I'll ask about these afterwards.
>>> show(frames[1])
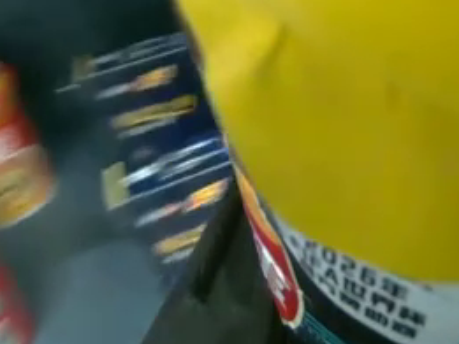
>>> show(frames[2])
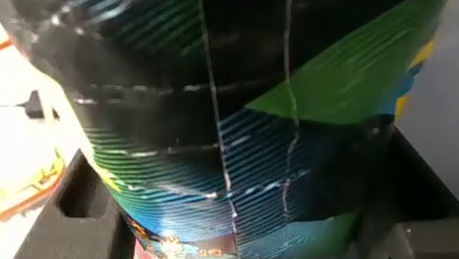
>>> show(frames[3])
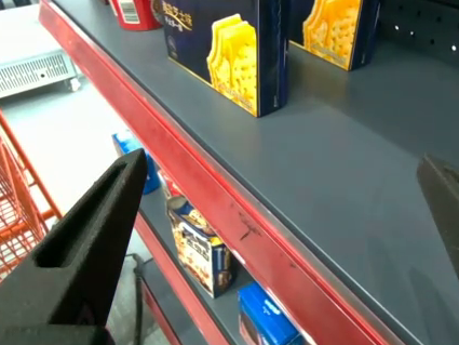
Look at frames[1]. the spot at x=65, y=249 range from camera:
465 mm
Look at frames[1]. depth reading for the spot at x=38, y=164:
494 mm
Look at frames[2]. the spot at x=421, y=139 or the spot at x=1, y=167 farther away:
The spot at x=1, y=167
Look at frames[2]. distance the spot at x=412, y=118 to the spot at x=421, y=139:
15 mm
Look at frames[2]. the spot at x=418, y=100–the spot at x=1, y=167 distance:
1219 mm
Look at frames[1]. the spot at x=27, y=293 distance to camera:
444 mm
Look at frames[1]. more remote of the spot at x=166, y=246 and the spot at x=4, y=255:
The spot at x=4, y=255
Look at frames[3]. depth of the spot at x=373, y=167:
235 mm
